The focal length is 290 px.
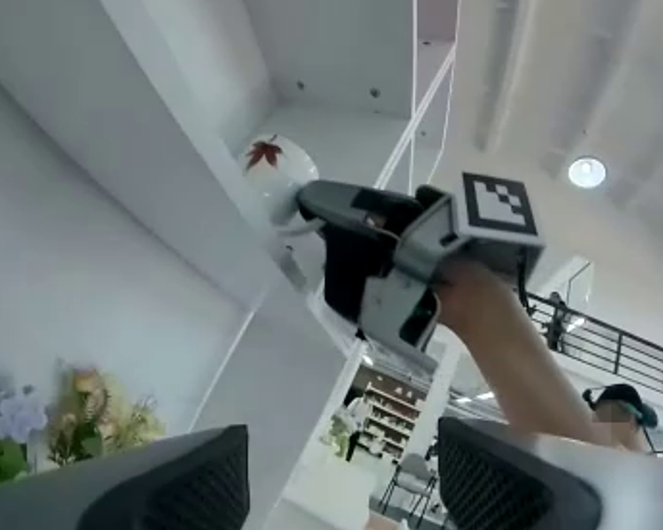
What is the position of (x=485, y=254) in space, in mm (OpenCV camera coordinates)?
(110, -9, 195)

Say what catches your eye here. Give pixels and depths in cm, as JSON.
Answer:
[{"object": "cup", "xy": [273, 175], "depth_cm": 24.3}]

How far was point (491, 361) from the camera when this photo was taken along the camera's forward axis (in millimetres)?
199

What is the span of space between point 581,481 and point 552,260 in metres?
6.50

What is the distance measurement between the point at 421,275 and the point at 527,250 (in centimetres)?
7.8

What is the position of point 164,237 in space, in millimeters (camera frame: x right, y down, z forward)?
(-219, -39, 353)

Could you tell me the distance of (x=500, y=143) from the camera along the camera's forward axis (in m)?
4.81

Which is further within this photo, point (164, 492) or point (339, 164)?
point (339, 164)

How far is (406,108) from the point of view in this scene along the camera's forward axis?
0.40 m

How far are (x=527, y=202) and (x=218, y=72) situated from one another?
42.2cm

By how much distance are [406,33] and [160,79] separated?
1.114ft

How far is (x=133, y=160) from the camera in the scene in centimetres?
16.6

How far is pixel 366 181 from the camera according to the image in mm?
369

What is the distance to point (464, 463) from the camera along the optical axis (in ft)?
0.22

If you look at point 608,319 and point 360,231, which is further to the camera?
point 608,319

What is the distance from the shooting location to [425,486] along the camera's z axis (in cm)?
293.1

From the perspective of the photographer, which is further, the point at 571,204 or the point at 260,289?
the point at 571,204

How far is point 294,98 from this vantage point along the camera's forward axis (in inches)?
18.75
